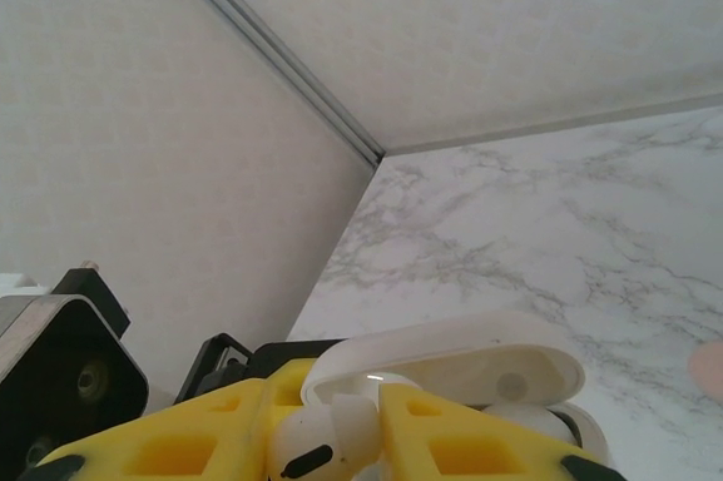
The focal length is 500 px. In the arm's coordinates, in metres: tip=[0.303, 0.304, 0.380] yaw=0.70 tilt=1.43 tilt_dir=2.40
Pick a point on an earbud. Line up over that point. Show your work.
Earbud: pixel (531, 416)
Spot straight below the gripper: (324, 404)
Error right in the picture ≈ 0.028 m
Error up in the picture ≈ 0.000 m
Picture right, in the arm's axes = (cos(yaw), sin(yaw)) = (cos(0.70), sin(0.70)) = (0.765, 0.644)
Picture up, in the arm's axes = (-sin(yaw), cos(yaw)) = (-0.644, 0.765)
Move = error right × picture right + error up × picture up = 0.028 × (0.765, 0.644) + 0.000 × (-0.644, 0.765) = (0.021, 0.018) m
Goal = tip + move = (0.303, 0.304) + (0.021, 0.018) = (0.324, 0.322) m
Length of the move = √(0.021² + 0.018²) = 0.028 m
Lined up to begin with (within 0.02 m)? 0.028 ≥ 0.02, so no
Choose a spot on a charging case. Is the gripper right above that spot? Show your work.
Charging case: pixel (490, 357)
Spot straight below the gripper: (324, 404)
Error right in the picture ≈ 0.028 m
Error up in the picture ≈ 0.007 m
Picture right, in the arm's axes = (cos(yaw), sin(yaw)) = (cos(0.70), sin(0.70)) = (0.765, 0.644)
Picture up, in the arm's axes = (-sin(yaw), cos(yaw)) = (-0.644, 0.765)
Move = error right × picture right + error up × picture up = 0.028 × (0.765, 0.644) + 0.007 × (-0.644, 0.765) = (0.017, 0.023) m
Goal = tip + move = (0.303, 0.304) + (0.017, 0.023) = (0.320, 0.327) m
Length of the move = √(0.017² + 0.023²) = 0.029 m
Lined up (within 0.02 m)? 0.029 ≥ 0.02, so no
